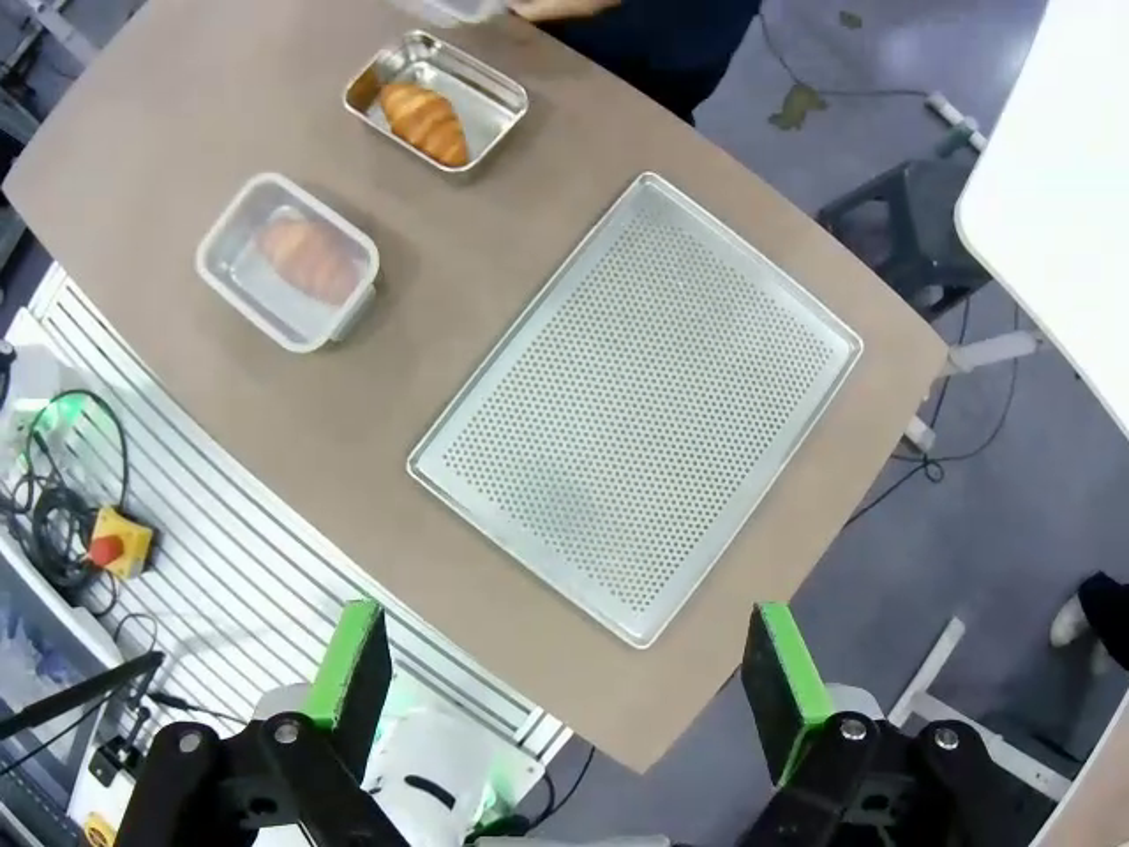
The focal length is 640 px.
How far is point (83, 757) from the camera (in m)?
0.700
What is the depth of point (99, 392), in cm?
75.9
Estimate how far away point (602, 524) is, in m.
0.632
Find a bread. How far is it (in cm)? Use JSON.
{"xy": [420, 115], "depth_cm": 59.9}
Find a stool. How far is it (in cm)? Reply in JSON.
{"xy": [907, 242], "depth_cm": 117.0}
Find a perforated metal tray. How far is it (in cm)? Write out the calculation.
Location: (644, 401)
Edges: (521, 561), (761, 255)
Apparent size = √((761 − 521)² + (561 − 255)²) = 389 px
Actual size ≈ 40.7 cm
Depth = focal length × actual size / apparent size = 640 × 40.7 / 389 = 67.0 cm
